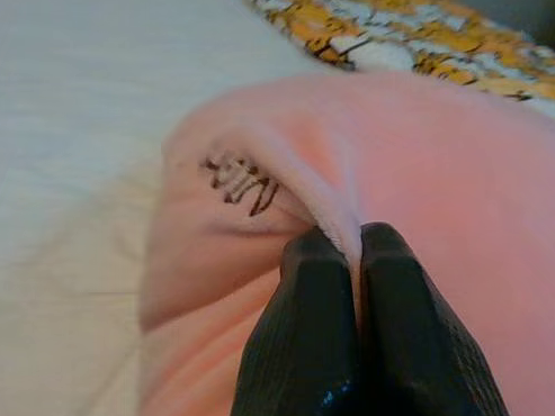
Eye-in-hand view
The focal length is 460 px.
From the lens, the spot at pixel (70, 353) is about 25 cm away.
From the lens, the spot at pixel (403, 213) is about 12 cm away.
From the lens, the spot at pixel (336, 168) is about 12 cm away.
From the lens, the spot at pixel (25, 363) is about 24 cm away.
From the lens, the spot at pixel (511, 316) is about 10 cm away.
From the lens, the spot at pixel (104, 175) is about 37 cm away.
